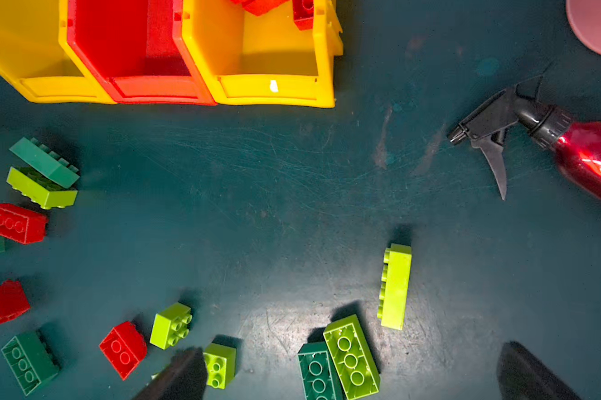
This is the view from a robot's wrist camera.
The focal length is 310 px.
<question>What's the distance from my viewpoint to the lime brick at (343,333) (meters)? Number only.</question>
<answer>0.289</answer>
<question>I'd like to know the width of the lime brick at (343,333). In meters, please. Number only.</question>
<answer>0.037</answer>
